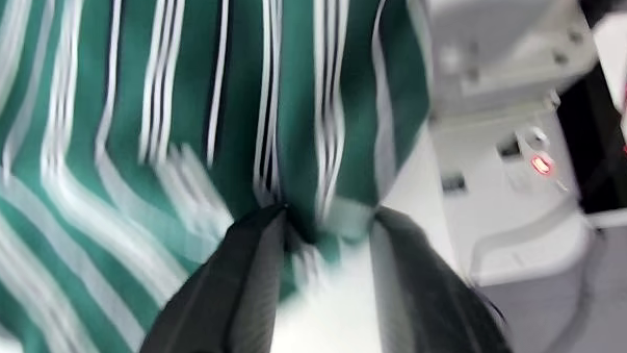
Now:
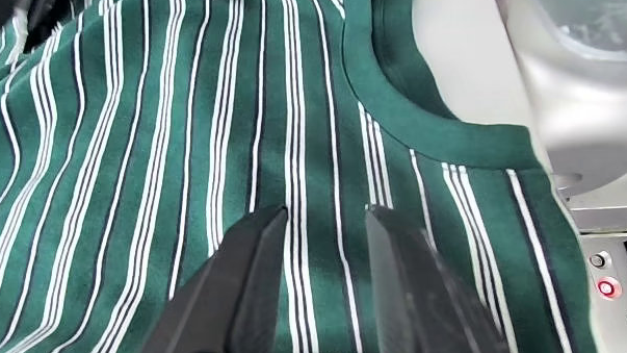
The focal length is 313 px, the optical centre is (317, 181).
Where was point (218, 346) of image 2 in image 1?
on the gripper
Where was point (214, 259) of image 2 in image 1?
on the gripper
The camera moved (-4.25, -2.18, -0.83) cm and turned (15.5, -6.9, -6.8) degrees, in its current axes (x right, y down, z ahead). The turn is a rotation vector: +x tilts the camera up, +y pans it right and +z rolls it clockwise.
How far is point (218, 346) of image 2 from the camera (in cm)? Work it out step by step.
In image 1: it moves with the camera, so can't triangulate
Depth ≈ 5.4 cm
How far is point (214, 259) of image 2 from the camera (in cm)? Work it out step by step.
In image 1: it moves with the camera, so can't triangulate
Depth ≈ 6.9 cm
